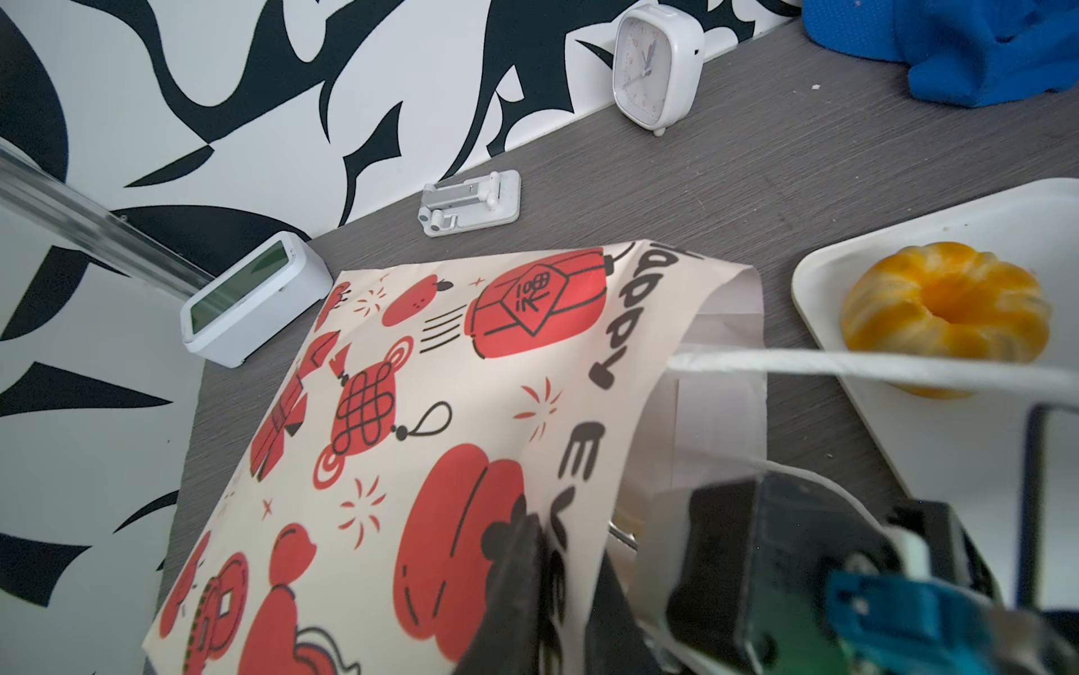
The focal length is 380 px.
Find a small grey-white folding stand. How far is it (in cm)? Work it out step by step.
Position in the image: (481, 202)
Edge pixels: (418, 213), (519, 194)
Apparent size = √((519 − 418)² + (213 − 194)²) = 103 px
True size ≈ 11.0 cm
Depth = focal length × true size ÷ apparent size = 380 × 11.0 ÷ 103 = 40.6 cm
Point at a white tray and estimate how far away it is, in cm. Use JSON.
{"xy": [950, 444], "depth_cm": 22.5}
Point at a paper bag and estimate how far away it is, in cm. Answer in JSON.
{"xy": [474, 376], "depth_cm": 14.6}
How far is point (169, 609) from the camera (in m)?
0.20
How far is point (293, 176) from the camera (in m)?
0.44
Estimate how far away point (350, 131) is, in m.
0.43
